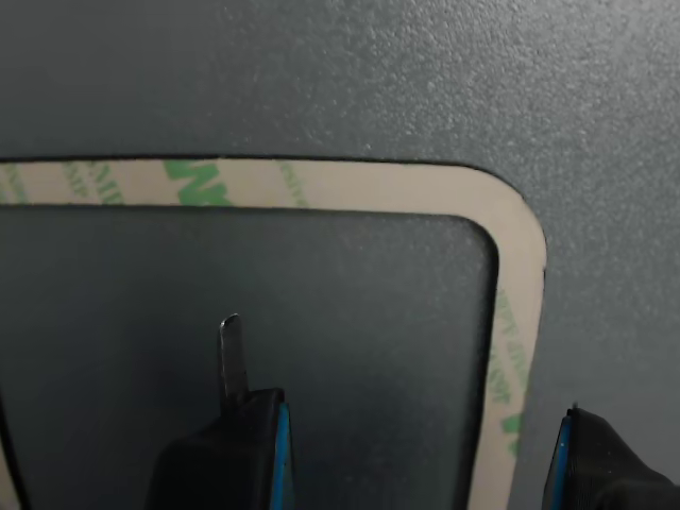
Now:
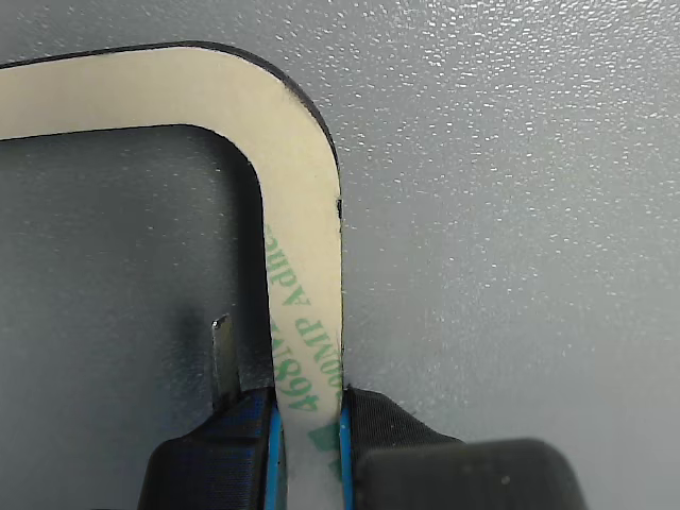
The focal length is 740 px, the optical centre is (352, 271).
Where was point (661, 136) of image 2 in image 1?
out of view
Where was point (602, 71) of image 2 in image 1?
out of view
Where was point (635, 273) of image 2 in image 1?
out of view
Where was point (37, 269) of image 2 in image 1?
[269, 295]
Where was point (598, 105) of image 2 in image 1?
out of view
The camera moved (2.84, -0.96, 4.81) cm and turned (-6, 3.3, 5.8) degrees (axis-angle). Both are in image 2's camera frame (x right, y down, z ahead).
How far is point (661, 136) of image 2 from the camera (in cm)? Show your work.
Same point in image 1: out of view, so can't triangulate
Depth by eye ≈ 11.7 cm
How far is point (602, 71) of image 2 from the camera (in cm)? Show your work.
Same point in image 1: out of view, so can't triangulate
Depth by eye ≈ 11.1 cm
